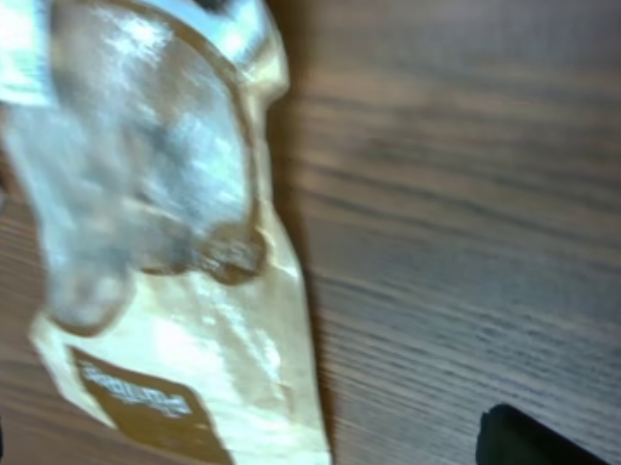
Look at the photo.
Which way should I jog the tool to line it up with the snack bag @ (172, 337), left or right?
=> Left.
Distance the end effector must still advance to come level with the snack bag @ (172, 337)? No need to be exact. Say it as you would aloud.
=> Four inches.
